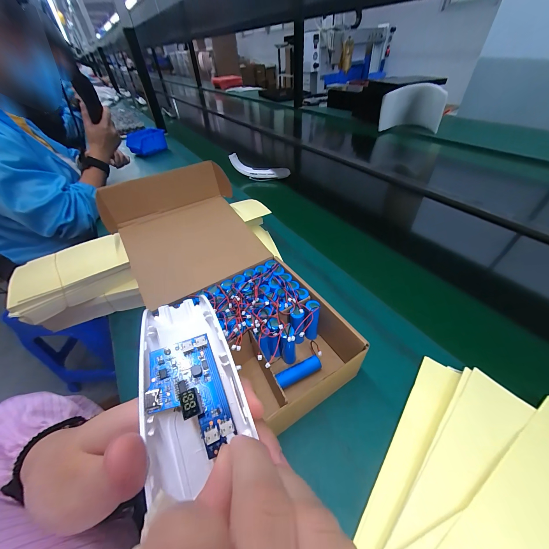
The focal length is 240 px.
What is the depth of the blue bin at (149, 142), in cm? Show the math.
Edge pixels: (126, 142), (166, 142)
Actual size ≈ 18.4 cm
Size in the image = 166 − 126 = 40 px
Distance from the camera = focal length × actual size / size in the image = 240 × 18.4 / 40 = 110.4 cm
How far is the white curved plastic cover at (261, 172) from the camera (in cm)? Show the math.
Edge pixels: (228, 157), (289, 175)
Actual size ≈ 21.3 cm
Size in the image = √((289 − 228)² + (175 − 157)²) = 64 px
Distance from the camera = focal length × actual size / size in the image = 240 × 21.3 / 64 = 79.9 cm
